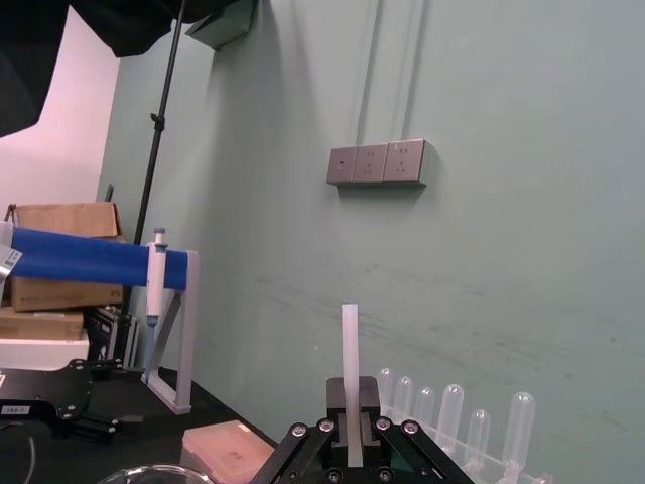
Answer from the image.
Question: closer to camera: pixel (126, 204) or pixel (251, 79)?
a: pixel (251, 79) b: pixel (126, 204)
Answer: a

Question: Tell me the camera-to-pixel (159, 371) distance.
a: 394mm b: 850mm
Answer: b

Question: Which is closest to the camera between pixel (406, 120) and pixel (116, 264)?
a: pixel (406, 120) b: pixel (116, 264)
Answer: b

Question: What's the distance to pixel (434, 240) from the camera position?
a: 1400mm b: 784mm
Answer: b

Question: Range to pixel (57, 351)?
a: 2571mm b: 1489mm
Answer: b

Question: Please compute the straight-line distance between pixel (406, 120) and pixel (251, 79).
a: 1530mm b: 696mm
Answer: b

